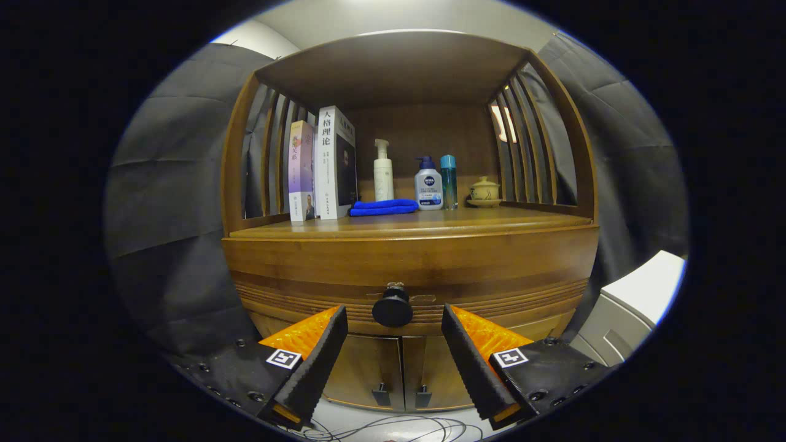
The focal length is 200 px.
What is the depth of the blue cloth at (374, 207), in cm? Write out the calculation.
Physical size ≈ 13.3 cm
Edges: (350, 209), (417, 205)
Size in pixels = √((417 - 350)² + (209 - 205)²) = 67 px
Distance from the camera = focal length · physical size / size in pixels = 200 · 13.3 / 67 = 39.7 cm
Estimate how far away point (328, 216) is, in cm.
35.5
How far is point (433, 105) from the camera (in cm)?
49.5
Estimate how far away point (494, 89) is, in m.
0.37
